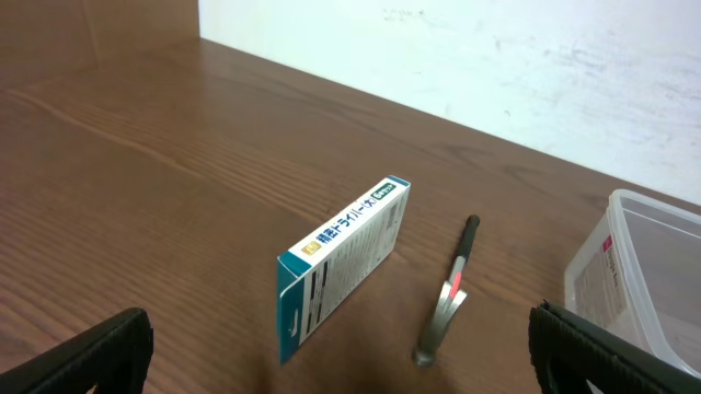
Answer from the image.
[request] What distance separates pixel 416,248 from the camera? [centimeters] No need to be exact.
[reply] Approx. 35 cm.
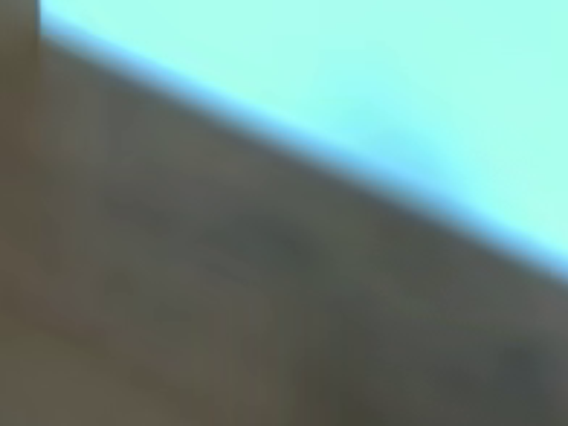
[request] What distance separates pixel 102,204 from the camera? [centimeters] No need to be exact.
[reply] Approx. 78 cm.
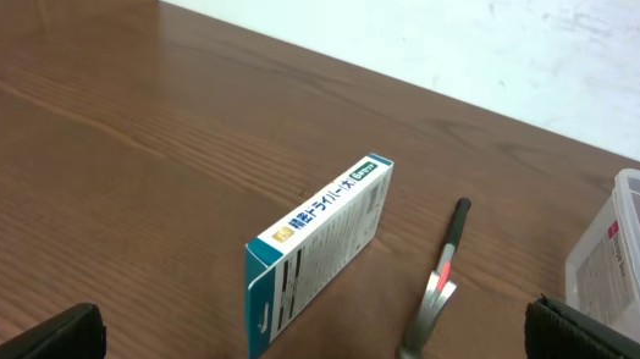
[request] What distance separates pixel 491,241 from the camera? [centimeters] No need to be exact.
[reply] Approx. 36 cm.
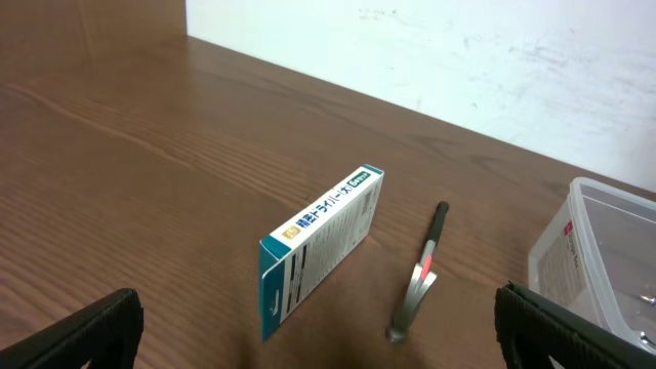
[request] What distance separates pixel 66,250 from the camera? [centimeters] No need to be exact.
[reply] Approx. 26 cm.
